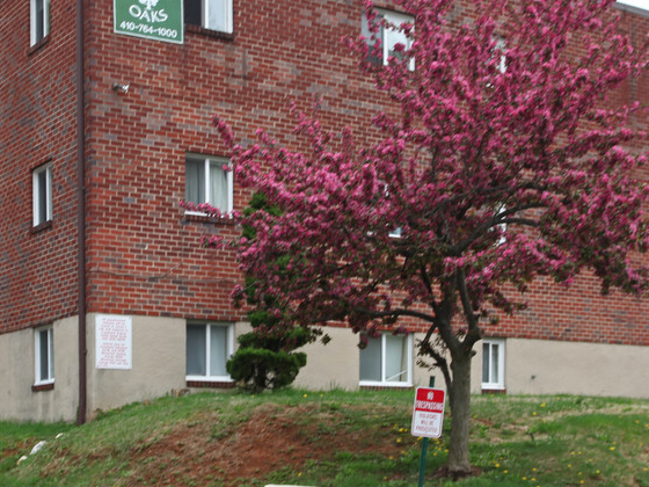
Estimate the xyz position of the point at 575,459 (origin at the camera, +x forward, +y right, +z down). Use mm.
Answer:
(13502, 2568, 2221)

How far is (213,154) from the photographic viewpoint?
20649mm

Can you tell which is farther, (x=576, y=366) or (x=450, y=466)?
(x=576, y=366)

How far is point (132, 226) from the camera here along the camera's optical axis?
19.6 meters

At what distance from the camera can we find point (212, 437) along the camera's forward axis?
49.5 ft

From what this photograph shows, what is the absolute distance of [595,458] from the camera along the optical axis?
13.6m

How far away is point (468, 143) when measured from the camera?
12.3 meters

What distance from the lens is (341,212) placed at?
1234 cm

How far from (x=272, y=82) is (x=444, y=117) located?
9431mm

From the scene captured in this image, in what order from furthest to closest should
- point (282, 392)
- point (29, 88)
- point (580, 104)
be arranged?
point (29, 88), point (282, 392), point (580, 104)

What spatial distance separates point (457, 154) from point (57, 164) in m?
9.67

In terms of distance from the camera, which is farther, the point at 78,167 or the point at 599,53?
the point at 78,167

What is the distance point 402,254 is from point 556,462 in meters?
2.77

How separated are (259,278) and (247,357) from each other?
5364 millimetres

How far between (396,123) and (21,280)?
10138mm

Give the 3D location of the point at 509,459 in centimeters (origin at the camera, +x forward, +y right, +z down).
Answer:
(1362, 191, 225)

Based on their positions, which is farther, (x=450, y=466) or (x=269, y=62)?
(x=269, y=62)

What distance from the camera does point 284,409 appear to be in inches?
620

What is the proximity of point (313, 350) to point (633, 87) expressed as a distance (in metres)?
9.37

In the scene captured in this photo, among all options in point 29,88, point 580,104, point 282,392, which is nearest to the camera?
point 580,104

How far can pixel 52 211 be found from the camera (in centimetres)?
2053

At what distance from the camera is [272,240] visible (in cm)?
1276

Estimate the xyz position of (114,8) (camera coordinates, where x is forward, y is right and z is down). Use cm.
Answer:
(1974, -330, -369)
